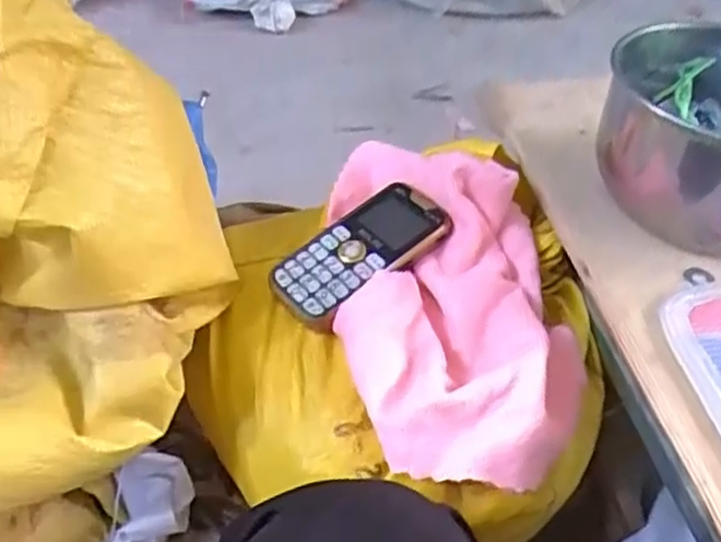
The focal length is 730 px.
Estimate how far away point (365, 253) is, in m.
0.492
